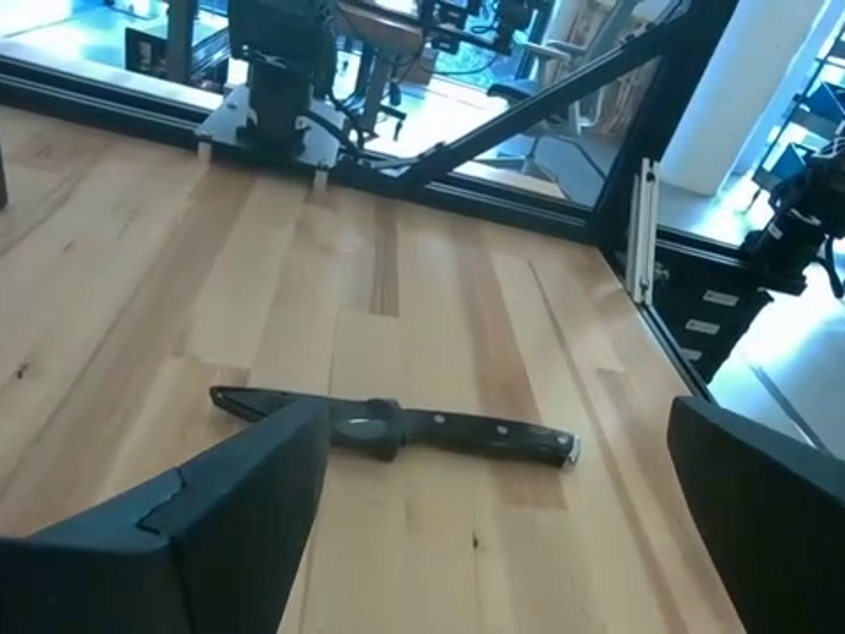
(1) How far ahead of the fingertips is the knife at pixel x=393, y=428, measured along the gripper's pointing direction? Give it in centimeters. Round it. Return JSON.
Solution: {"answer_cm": 16}
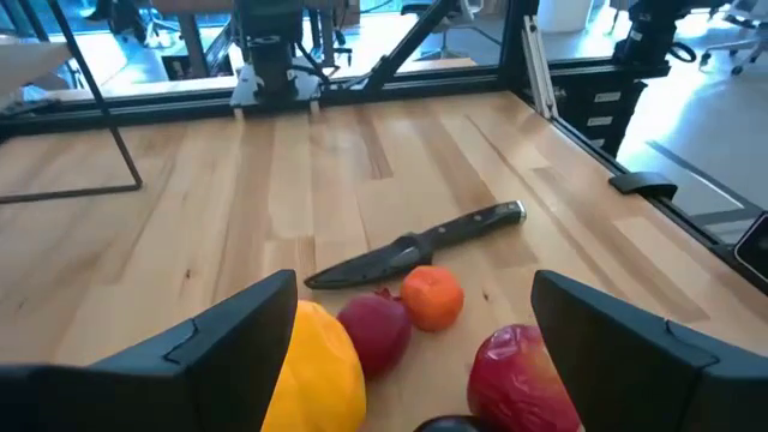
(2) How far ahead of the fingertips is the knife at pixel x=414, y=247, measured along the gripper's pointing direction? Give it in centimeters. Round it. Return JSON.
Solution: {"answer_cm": 18}
